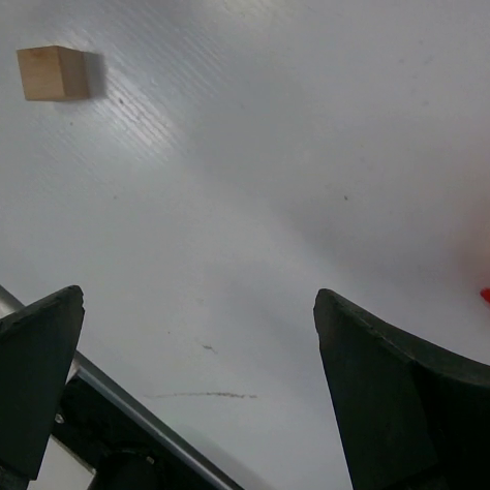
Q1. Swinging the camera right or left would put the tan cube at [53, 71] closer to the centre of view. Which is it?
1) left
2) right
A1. 1

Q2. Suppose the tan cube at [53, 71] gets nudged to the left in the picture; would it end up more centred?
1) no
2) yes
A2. 1

